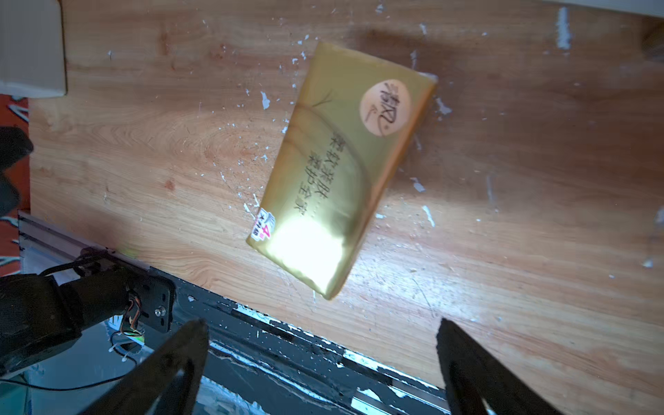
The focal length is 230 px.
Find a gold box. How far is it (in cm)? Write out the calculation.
Pixel: (344, 165)
Edge pixels: (282, 142), (384, 189)
Size in the image = √((384 - 282)² + (189 - 142)²) = 112 px
Physical size ≈ 8.2 cm
Depth = focal length · physical size / size in the image = 230 · 8.2 / 112 = 16.8 cm
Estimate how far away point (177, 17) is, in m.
0.290
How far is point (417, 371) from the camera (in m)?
0.225
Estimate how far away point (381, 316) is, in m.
0.233
